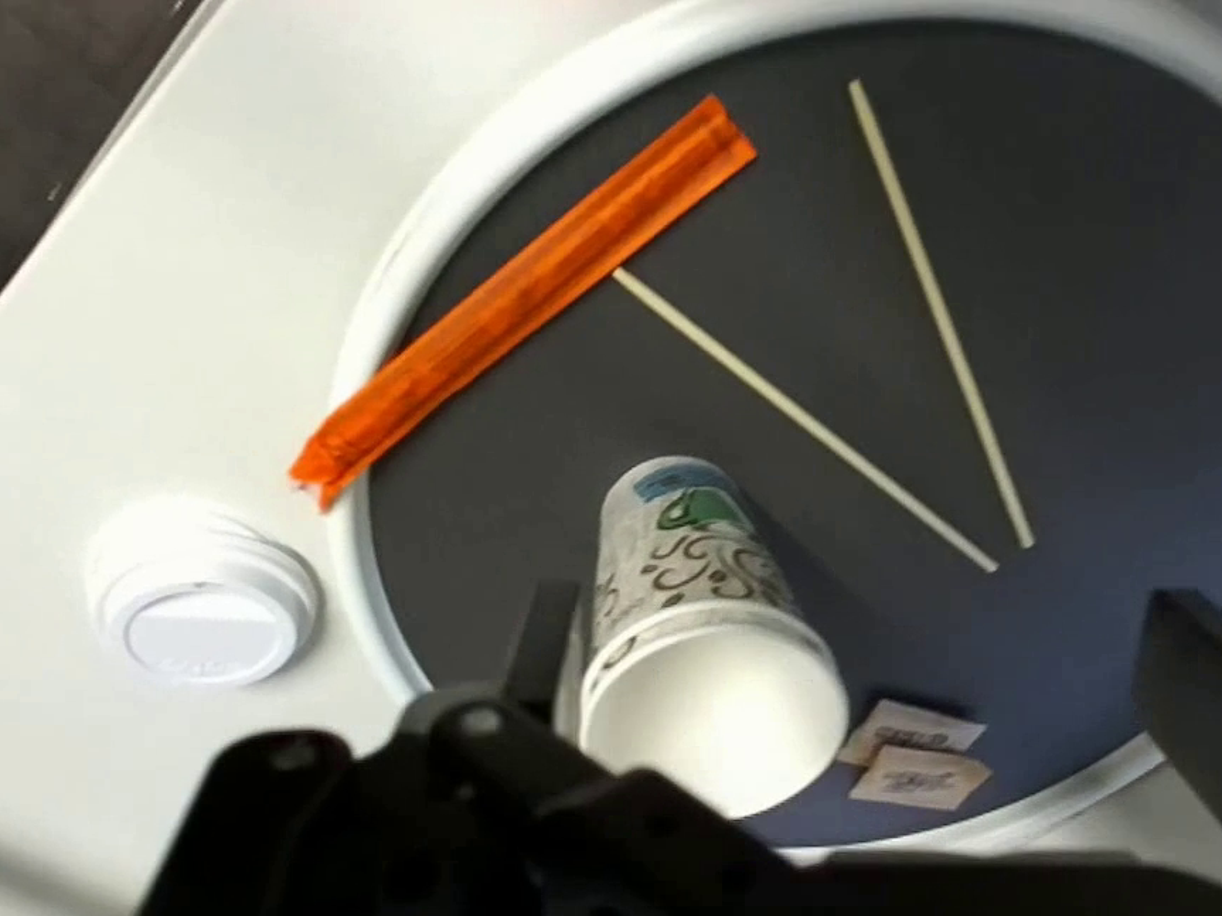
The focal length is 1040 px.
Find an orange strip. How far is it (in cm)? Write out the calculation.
Position in the image: (694, 157)
Edges: (299, 480), (734, 124)
Apparent size = sqrt((734 - 299)**2 + (480 - 124)**2) = 562 px
Actual size ~ 20.5 cm
Distance = focal length * actual size / apparent size = 1040 * 20.5 / 562 = 37.9 cm
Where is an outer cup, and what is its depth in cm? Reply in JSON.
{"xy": [714, 702], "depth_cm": 31.1}
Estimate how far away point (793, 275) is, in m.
0.384
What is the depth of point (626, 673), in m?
0.303
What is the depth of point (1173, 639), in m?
0.150
